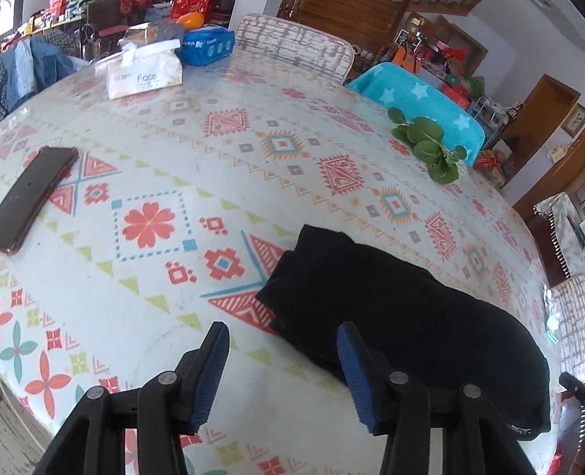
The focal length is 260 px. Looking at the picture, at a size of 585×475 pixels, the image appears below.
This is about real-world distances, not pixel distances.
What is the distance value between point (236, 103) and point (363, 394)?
0.441m

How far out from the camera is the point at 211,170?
27.8 cm

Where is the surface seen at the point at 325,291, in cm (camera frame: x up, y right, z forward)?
(-4.4, 2.8, 21.0)

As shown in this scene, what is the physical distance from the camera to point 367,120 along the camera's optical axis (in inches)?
20.13

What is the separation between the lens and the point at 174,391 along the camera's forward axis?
65 mm

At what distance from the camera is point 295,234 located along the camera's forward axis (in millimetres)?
262

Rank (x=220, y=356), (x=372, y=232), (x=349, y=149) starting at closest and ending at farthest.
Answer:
(x=220, y=356), (x=372, y=232), (x=349, y=149)

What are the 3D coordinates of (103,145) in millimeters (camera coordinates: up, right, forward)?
(127, -242, 254)

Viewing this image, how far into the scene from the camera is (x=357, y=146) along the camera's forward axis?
0.418m

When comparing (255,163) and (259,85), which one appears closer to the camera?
(255,163)

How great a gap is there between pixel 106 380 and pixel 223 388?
0.092m

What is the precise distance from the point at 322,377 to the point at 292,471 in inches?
3.32

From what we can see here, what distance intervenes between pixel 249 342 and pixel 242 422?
0.064 metres

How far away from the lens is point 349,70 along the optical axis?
26.54 inches

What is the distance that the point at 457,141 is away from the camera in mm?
666

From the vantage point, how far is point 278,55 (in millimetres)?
679

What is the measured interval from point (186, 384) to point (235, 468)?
0.127 meters

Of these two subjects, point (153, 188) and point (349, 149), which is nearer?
point (153, 188)

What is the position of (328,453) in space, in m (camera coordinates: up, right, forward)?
(-0.168, 0.030, 0.147)

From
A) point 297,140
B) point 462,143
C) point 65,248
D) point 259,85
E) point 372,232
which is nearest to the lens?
point 65,248

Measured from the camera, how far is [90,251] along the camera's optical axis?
18.0cm

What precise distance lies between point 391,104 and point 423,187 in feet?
1.448

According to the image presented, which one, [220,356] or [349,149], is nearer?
[220,356]
